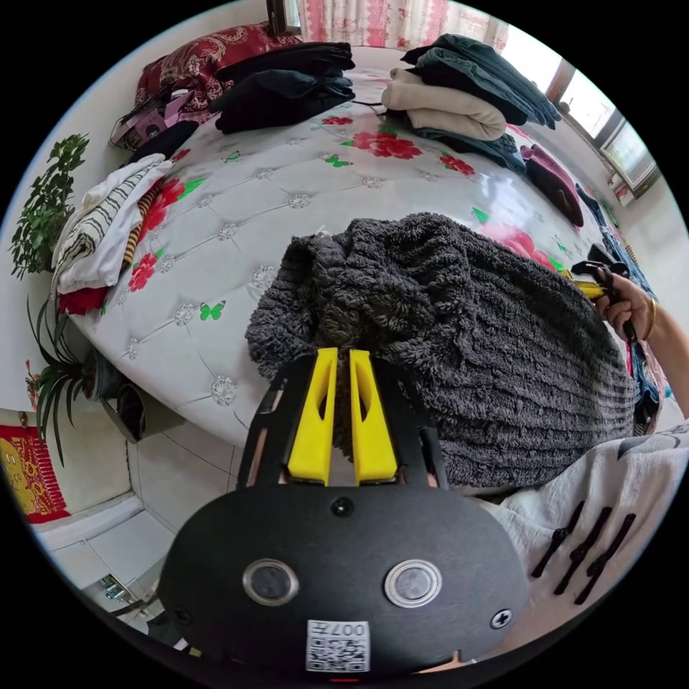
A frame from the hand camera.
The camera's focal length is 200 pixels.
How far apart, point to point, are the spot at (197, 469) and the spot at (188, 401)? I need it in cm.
128.3 cm

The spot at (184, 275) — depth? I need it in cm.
24.1 cm

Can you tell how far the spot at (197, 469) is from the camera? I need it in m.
0.957 m

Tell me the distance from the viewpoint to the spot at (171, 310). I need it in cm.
22.7 cm

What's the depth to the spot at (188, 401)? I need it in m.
0.210 m

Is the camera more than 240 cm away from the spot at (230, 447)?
no

